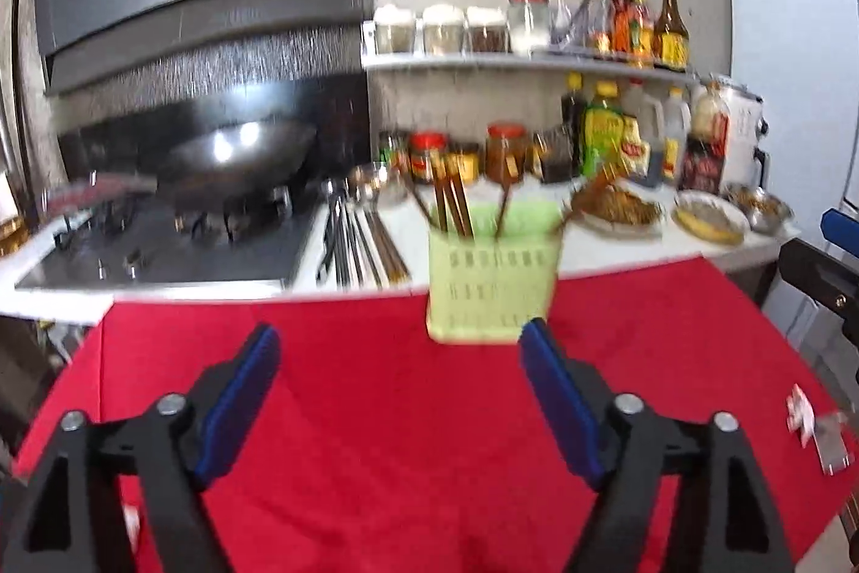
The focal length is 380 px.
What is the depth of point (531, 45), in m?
0.649
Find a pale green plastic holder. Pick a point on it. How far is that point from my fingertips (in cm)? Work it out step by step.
Where the fingertips would meet: pixel (398, 330), depth: about 13.1 cm
Pale green plastic holder: pixel (490, 288), depth: about 37.9 cm
Forward = object depth - fingertip depth = 37.9 - 13.1 = 24.8 cm
Right of the fingertips: about 9.4 cm
Down from the fingertips: about 2.3 cm
Total distance = sqrt(forward^2 + right^2 + down^2) = sqrt(24.8^2 + 9.4^2 + 2.3^2) = 26.6 cm
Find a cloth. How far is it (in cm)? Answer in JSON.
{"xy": [401, 476], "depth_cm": 26.9}
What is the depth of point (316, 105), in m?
0.798
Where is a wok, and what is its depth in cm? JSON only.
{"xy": [262, 146], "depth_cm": 75.9}
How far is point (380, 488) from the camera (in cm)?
25.9
